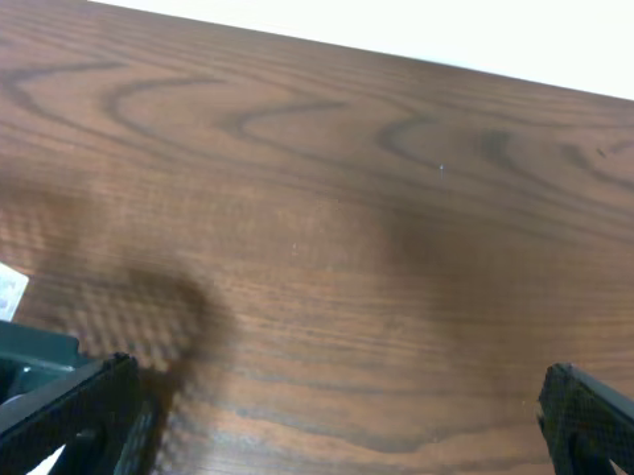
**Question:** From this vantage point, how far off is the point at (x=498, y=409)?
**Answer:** It's roughly 296 mm from the lens.

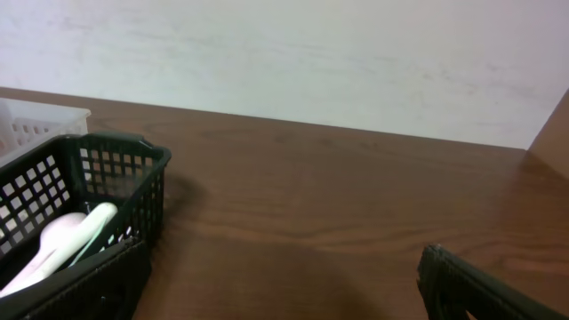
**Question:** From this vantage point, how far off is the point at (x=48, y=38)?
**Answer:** It's roughly 533 mm from the lens.

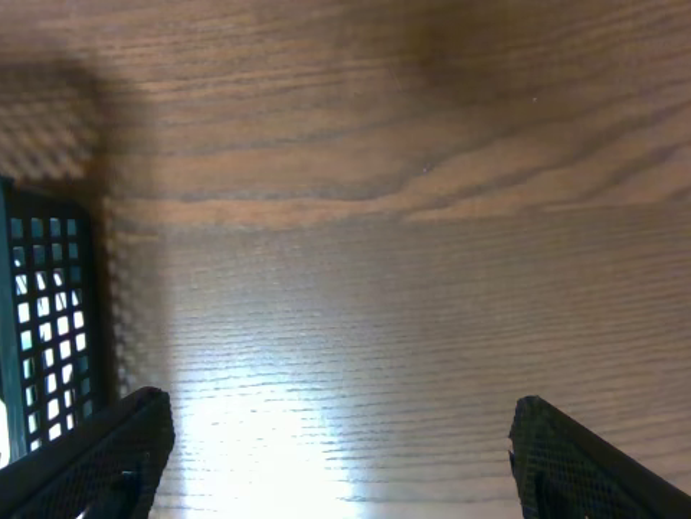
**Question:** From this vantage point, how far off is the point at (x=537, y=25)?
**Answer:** It's roughly 247 mm from the lens.

